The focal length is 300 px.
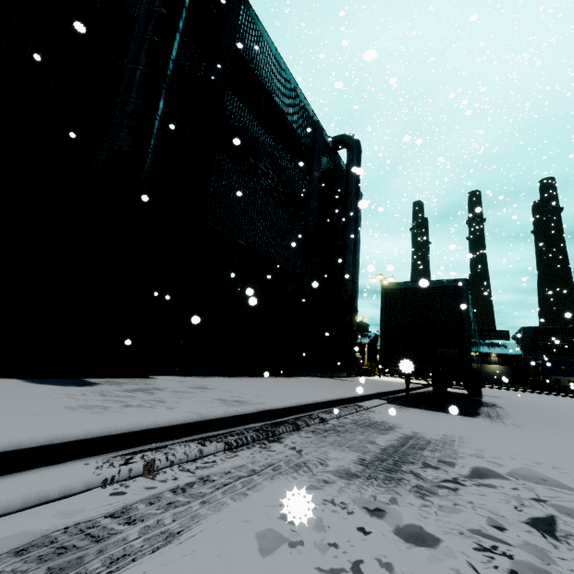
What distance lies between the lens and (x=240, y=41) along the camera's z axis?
12027 millimetres

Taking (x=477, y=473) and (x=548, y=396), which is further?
(x=548, y=396)

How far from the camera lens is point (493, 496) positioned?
2733 mm

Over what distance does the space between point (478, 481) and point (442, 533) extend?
155cm

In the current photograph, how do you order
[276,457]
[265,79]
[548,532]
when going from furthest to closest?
[265,79], [276,457], [548,532]

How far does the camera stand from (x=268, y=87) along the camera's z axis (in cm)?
1367

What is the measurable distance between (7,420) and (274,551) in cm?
259

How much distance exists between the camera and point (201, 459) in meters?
2.91

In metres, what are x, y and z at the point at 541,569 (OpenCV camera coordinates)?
(1.47, 1.64, 1.73)

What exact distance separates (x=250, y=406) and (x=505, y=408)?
12996 millimetres

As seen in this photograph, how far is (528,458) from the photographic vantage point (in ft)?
14.2

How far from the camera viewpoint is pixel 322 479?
8.94ft

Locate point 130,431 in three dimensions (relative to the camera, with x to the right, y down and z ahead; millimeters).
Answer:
(-1455, 1342, 2738)

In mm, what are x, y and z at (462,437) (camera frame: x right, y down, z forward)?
(3140, 2697, 5333)

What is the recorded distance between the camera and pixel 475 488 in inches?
114

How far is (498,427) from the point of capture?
276 inches

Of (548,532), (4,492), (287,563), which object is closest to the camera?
(287,563)

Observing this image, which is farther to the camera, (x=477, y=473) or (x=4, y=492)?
(x=477, y=473)

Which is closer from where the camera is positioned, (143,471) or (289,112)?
(143,471)

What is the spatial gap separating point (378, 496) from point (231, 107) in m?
12.7

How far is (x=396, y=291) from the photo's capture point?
10294 millimetres

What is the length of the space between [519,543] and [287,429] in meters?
2.84

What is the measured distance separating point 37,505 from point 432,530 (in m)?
2.58
